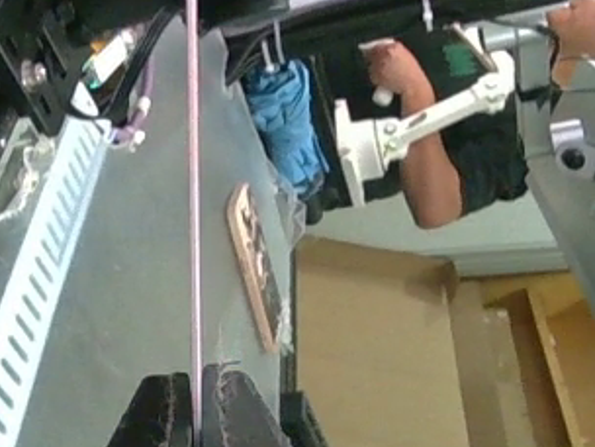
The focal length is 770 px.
**The surface at (337, 279) — depth? (Unit: centimeters) A rough figure will do. Write numbers in words.**
Three hundred sixty-seven centimetres.

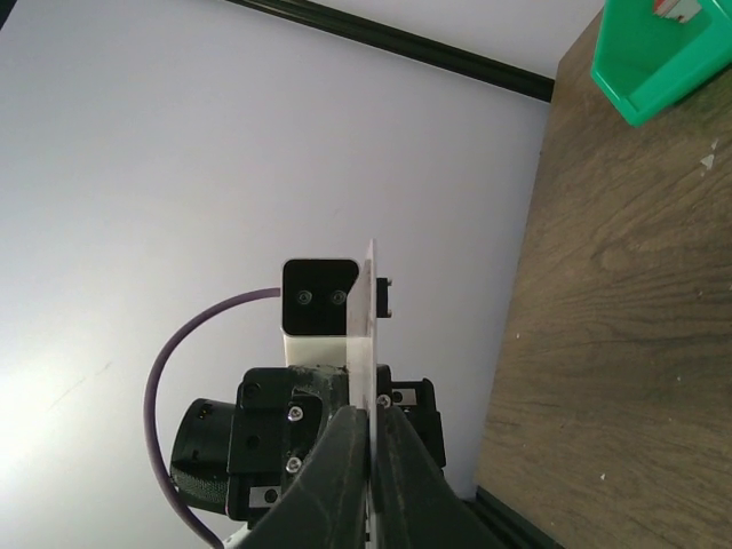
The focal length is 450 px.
**The surface at (464, 151) — depth? (Unit: centimeters) A rough figure will do. Write numbers in words.**
Seventy-nine centimetres.

